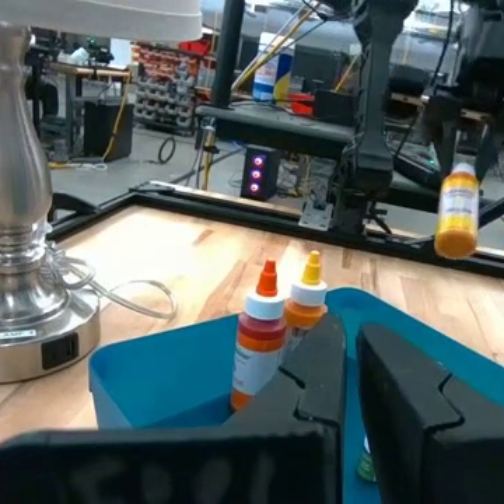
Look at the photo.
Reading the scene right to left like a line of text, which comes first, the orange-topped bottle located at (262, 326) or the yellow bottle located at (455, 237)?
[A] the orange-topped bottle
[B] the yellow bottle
B
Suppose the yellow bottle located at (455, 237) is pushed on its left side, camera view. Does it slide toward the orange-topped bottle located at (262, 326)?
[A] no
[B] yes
A
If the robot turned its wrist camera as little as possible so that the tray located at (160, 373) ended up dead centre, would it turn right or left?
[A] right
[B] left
B
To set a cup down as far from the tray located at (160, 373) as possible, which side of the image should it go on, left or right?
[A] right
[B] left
A
